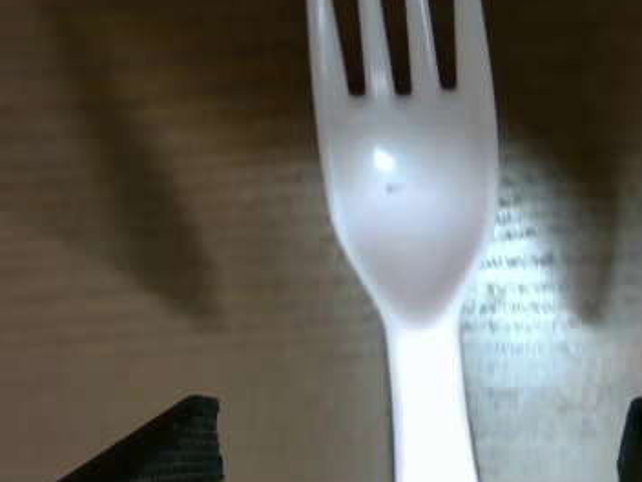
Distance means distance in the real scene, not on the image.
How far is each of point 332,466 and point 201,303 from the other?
4.8cm

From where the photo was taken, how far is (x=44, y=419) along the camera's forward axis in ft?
0.422

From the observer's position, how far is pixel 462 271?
89 mm

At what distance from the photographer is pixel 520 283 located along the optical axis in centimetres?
9.7

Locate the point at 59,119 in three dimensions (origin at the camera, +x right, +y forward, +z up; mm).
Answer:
(-37, 91, 18)

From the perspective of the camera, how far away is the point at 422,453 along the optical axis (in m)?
0.115

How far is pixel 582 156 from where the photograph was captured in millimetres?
83

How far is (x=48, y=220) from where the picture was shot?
10.1 cm

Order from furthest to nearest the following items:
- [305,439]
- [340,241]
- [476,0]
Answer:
[305,439], [340,241], [476,0]

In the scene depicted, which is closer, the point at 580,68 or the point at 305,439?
the point at 580,68

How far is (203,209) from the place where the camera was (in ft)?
0.316

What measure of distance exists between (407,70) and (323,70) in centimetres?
1.1

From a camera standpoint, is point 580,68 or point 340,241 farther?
point 340,241

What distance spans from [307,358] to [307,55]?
0.184 ft

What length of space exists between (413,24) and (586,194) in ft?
0.123

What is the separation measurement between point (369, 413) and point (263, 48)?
0.072 metres

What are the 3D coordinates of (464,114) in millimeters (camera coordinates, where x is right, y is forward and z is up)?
(19, 77, 17)

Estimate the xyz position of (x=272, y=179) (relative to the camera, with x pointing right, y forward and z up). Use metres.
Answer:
(-0.007, 0.092, 0.009)

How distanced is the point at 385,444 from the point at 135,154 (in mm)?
74

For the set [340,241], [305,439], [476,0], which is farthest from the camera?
[305,439]

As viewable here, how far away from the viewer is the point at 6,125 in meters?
0.093

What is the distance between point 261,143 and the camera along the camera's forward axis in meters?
0.089

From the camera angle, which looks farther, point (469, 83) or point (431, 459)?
point (431, 459)
